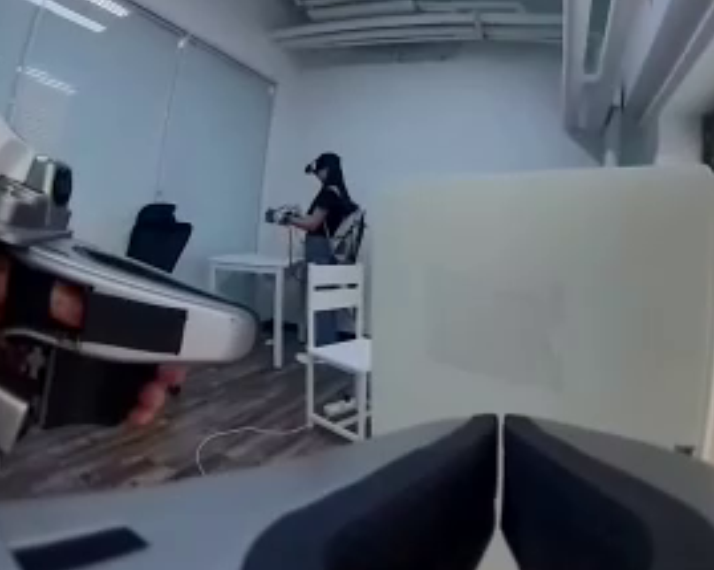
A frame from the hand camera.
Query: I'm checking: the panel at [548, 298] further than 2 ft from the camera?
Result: No.
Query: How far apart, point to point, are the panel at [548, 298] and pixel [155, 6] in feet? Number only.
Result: 10.9
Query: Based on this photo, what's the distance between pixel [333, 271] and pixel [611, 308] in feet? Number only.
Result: 6.6
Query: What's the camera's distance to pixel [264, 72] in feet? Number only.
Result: 11.4
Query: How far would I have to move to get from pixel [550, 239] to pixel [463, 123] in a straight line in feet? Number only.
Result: 10.4
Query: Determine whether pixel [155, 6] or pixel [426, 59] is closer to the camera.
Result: pixel [155, 6]
